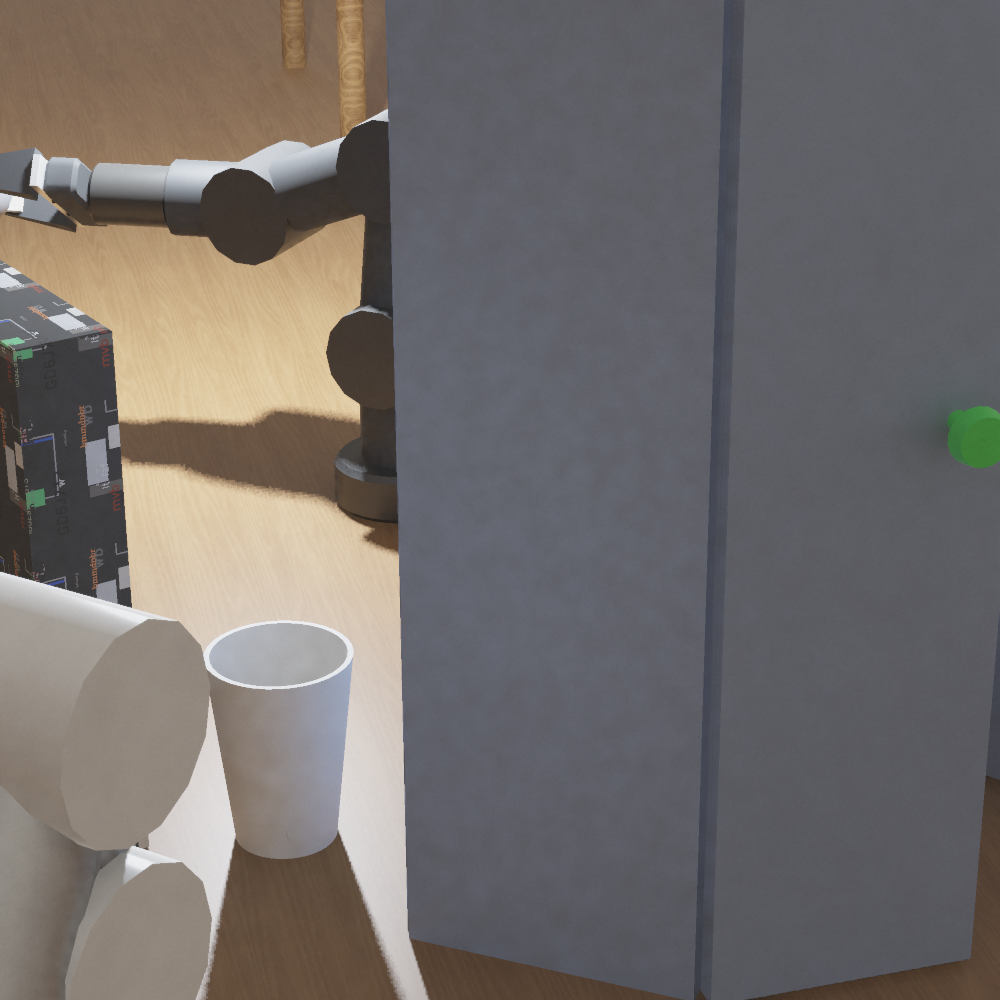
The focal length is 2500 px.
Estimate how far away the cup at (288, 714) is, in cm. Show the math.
True size ≈ 12.6 cm
Edges: (273, 621), (311, 853)
Size in pixels = √((311 - 273)² + (853 - 621)²) = 235 px
Distance from the camera = focal length × true size / size in pixels = 2500 × 12.6 / 235 = 134.0 cm
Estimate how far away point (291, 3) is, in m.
2.906
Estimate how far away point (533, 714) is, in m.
1.189
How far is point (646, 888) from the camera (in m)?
1.203
